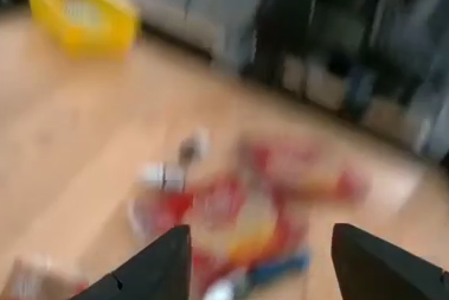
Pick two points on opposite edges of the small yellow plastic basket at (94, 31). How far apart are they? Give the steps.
Physical span ~ 14.6 cm
Opposite edges: (31, 10), (135, 10)
Apparent span = 135 - 31 = 104 px
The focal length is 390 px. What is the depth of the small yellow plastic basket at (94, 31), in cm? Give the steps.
Distance = focal length * physical span / apparent span = 390 * 14.6 / 104 = 54.8 cm
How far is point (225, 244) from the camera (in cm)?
34.1
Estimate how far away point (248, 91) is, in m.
0.618
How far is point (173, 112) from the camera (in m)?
0.499
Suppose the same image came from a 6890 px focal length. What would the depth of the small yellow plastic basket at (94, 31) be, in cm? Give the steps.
Distance = focal length * physical span / apparent span = 6890 * 14.6 / 104 = 967.2 cm
